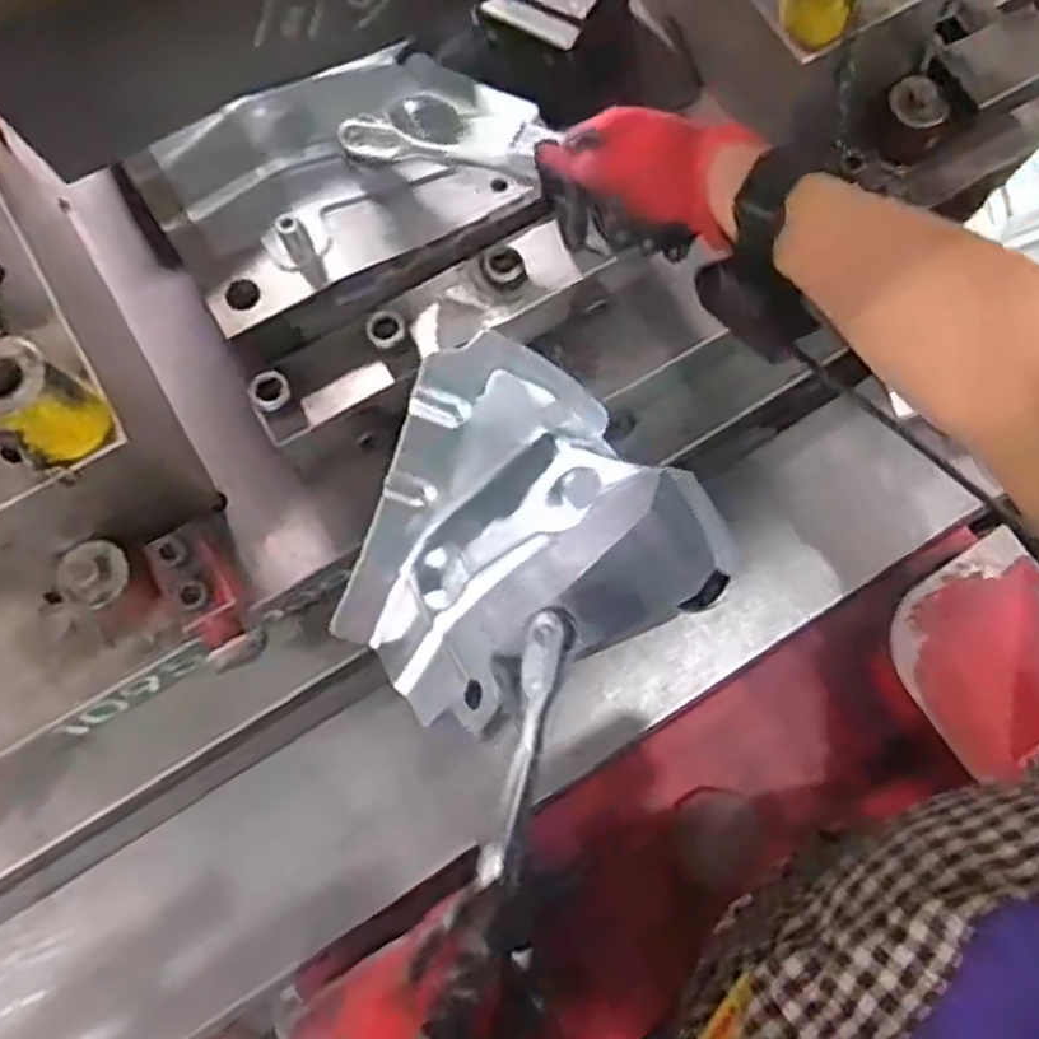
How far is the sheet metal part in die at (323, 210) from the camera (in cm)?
56.8
